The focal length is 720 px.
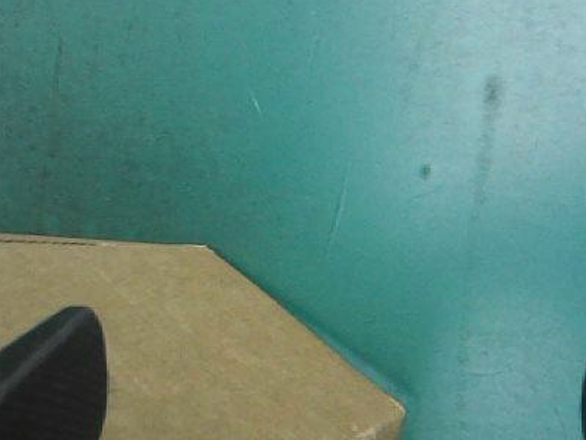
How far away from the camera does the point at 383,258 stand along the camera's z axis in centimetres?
27.4

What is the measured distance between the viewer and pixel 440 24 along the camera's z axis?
258 millimetres

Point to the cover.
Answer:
(151, 367)

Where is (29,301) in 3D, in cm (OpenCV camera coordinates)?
(-6.8, 2.1, 19.6)

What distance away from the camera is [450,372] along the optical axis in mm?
267

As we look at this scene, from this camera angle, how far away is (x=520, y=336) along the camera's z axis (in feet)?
0.839

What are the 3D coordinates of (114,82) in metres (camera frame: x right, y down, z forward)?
(-0.077, -0.060, 0.317)

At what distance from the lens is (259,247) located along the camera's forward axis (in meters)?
0.295

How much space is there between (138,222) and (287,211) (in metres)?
0.070

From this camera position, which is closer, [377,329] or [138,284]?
[138,284]

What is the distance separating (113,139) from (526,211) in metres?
0.177

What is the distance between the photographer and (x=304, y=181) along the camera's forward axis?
0.285 meters

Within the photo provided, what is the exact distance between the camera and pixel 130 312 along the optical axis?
0.703 feet

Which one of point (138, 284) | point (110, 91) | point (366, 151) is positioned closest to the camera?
point (138, 284)

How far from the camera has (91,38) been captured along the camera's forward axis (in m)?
0.320

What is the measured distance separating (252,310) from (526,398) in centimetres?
10.2

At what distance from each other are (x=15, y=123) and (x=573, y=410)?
26.5cm

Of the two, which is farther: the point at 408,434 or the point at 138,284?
the point at 408,434
